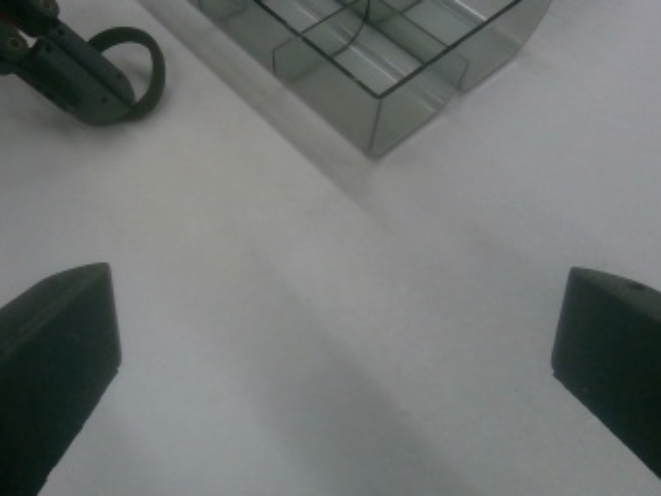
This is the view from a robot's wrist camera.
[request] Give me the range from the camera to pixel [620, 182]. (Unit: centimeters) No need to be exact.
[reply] 21
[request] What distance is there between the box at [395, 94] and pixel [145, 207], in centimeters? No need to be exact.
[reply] 11
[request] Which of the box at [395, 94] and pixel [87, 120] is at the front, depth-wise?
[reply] box at [395, 94]
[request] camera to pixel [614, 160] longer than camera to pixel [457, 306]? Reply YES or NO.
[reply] YES.
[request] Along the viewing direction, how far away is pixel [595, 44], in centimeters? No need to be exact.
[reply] 25
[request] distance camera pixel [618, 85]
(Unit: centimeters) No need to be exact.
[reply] 24
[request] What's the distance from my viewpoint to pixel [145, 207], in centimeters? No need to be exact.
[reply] 19
